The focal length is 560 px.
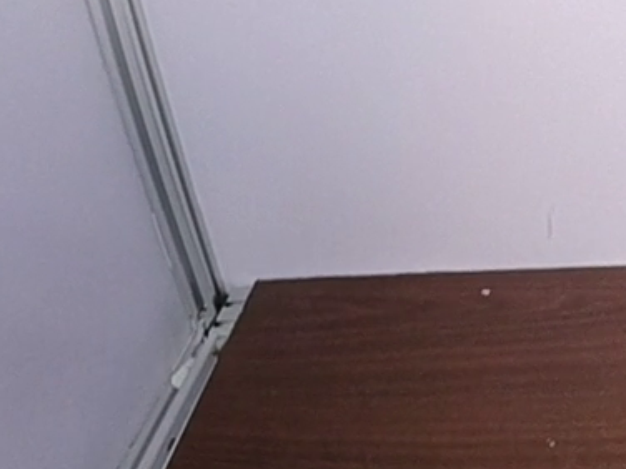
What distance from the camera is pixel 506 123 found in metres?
0.40

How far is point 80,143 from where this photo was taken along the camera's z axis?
0.37 meters

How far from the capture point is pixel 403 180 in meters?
0.44

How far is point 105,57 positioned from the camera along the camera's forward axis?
1.323ft

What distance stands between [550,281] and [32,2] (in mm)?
434

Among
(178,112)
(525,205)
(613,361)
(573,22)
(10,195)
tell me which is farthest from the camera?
(178,112)

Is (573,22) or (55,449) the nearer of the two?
(55,449)

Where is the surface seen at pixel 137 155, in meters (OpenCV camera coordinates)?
(-0.143, -0.067, 0.443)

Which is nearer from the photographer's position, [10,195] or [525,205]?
[10,195]

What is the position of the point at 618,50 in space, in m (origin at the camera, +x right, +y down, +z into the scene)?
(0.221, -0.139, 0.356)

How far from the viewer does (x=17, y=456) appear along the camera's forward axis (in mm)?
281

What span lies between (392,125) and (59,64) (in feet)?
0.81

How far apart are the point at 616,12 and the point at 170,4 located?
1.099 feet

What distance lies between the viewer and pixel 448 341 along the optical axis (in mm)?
382

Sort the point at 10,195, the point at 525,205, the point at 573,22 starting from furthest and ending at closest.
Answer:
the point at 525,205 > the point at 573,22 > the point at 10,195

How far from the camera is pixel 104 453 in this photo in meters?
0.36

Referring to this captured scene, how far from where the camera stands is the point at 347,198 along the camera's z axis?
18.06 inches

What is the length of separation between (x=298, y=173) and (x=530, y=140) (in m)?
0.19

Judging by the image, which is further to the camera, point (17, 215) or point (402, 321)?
point (402, 321)

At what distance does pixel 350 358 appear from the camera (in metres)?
0.39

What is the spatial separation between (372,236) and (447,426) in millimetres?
194

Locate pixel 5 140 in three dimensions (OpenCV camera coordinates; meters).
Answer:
(-0.184, -0.060, 0.301)

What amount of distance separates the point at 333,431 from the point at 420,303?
0.464ft
